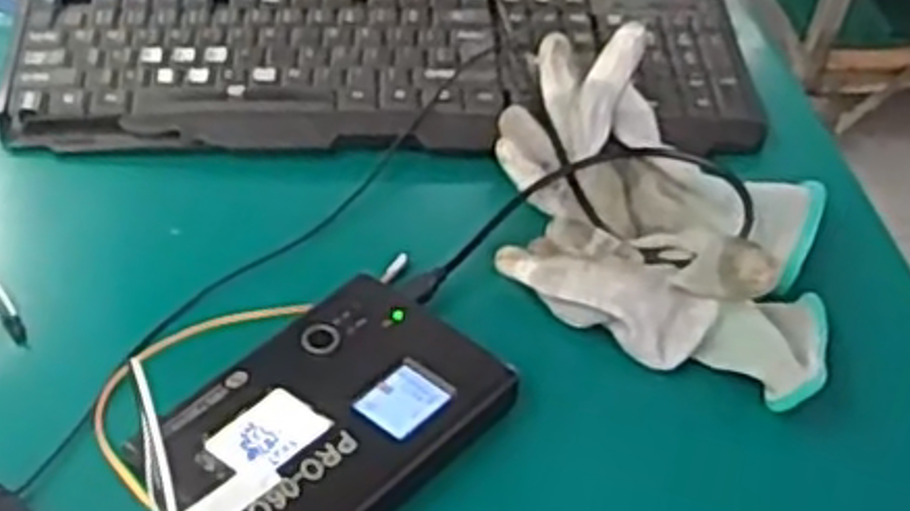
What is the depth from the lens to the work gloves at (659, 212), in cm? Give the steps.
Edges: (510, 107), (825, 385)
Physical size across the line of sight: about 21.1 cm
Apparent size = sqrt((825 - 510)^2 + (385 - 107)^2) = 420 px
Focal length: about 1200 px
Depth = focal length * physical size / apparent size = 1200 * 21.1 / 420 = 60.3 cm
